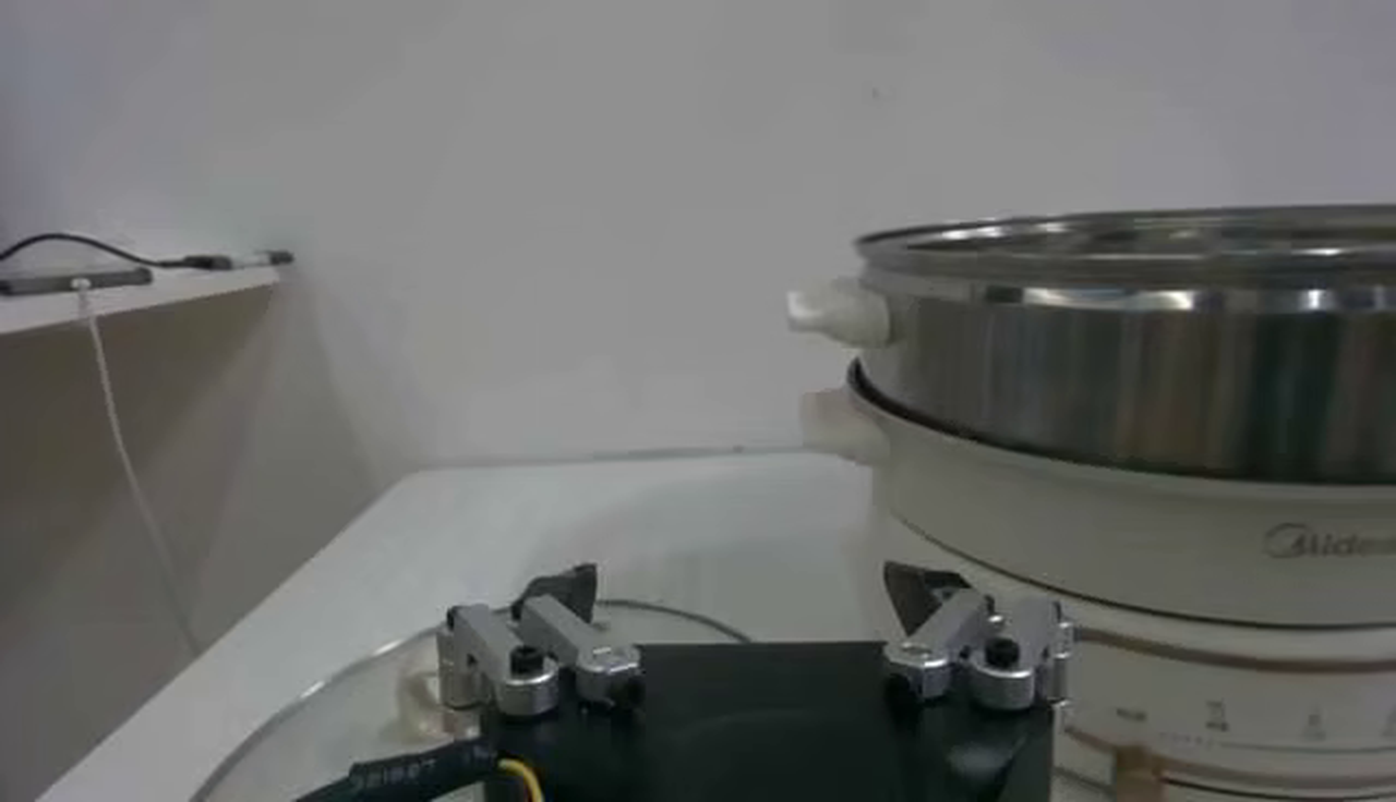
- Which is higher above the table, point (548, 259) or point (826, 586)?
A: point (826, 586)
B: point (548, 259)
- B: point (548, 259)
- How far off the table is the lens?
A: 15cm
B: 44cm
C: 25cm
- C: 25cm
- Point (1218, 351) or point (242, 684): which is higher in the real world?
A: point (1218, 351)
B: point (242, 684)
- A: point (1218, 351)
